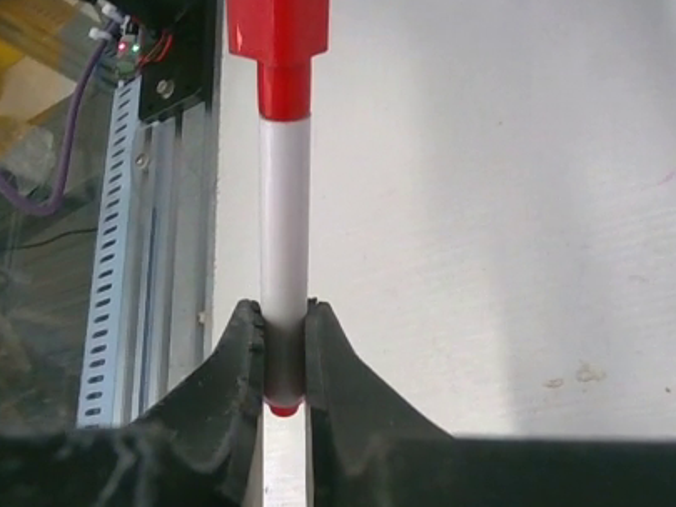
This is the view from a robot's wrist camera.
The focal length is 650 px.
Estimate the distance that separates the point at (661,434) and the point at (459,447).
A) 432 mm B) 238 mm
B)
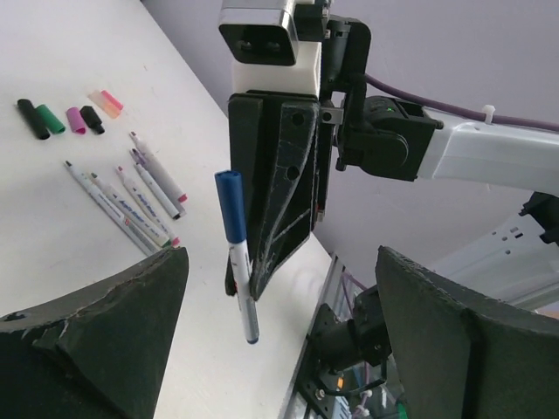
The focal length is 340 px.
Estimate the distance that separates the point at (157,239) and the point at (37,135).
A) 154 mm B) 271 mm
A)
